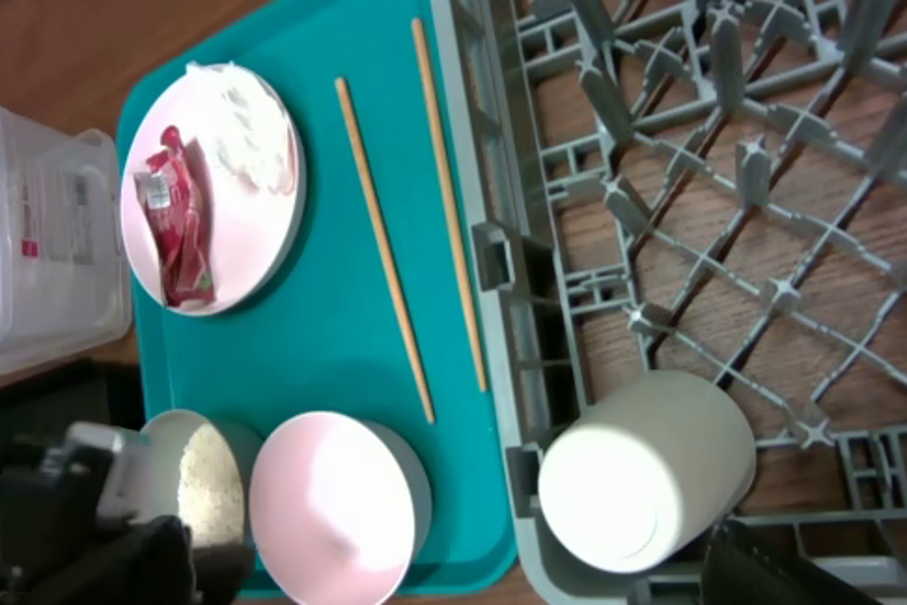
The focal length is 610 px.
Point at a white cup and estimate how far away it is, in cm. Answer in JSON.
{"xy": [646, 471], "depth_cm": 21.1}
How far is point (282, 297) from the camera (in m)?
0.437
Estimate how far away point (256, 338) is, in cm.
44.7
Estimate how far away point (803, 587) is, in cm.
7.0
